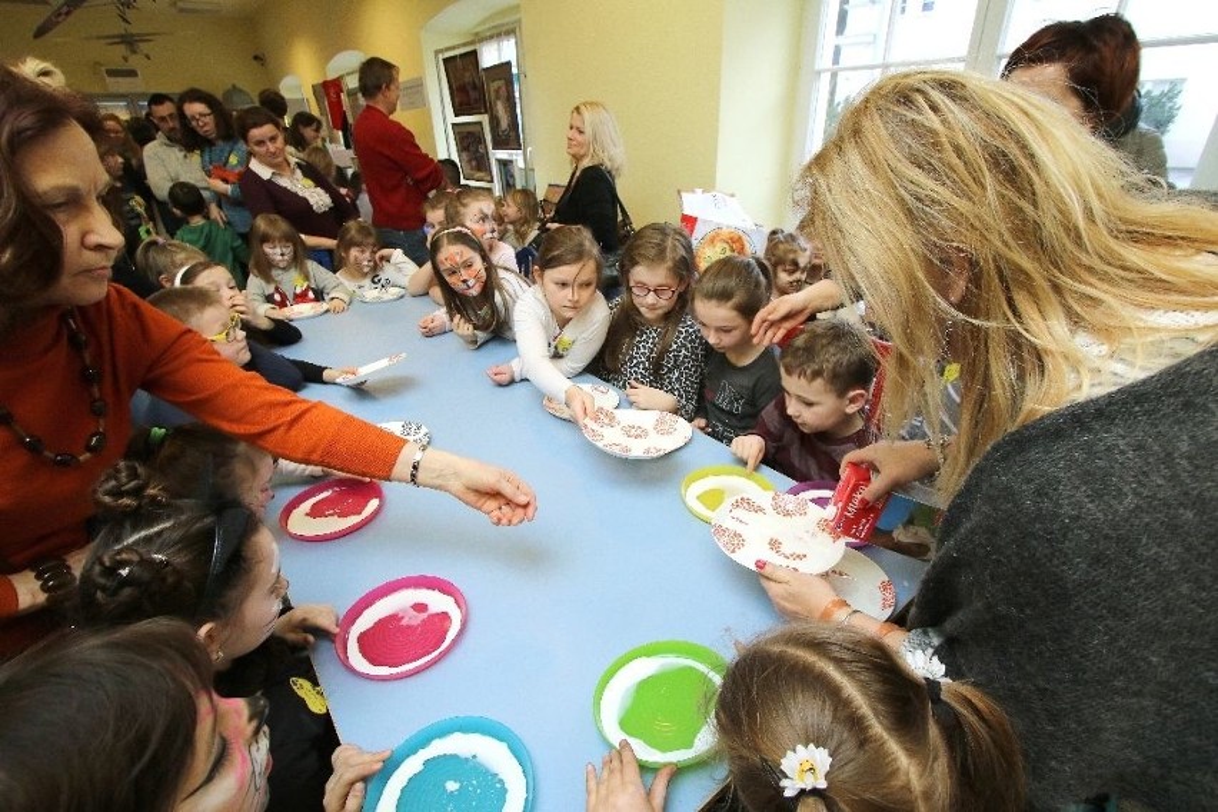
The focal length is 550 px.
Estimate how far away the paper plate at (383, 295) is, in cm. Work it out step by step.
Edges: (353, 296), (406, 293)
True size ≈ 29.5 cm
Apparent size = √((406 − 353)² + (296 − 293)²) = 53 px
Depth = focal length × true size / apparent size = 550 × 29.5 / 53 = 306.1 cm
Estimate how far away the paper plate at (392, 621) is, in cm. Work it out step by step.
Edges: (338, 623), (467, 622)
True size ≈ 24.0 cm
Apparent size = √((467 − 338)² + (623 − 622)²) = 129 px
Depth = focal length × true size / apparent size = 550 × 24.0 / 129 = 102.3 cm
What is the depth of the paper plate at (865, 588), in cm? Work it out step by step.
Edges: (837, 564), (894, 610)
True size ≈ 14.1 cm
Apparent size = √((894 − 837)² + (610 − 564)²) = 73 px
Depth = focal length × true size / apparent size = 550 × 14.1 / 73 = 106.2 cm
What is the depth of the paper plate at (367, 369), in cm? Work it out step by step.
Edges: (341, 385), (404, 353)
True size ≈ 24.1 cm
Apparent size = √((404 − 341)² + (385 − 353)²) = 71 px
Depth = focal length × true size / apparent size = 550 × 24.1 / 71 = 186.7 cm
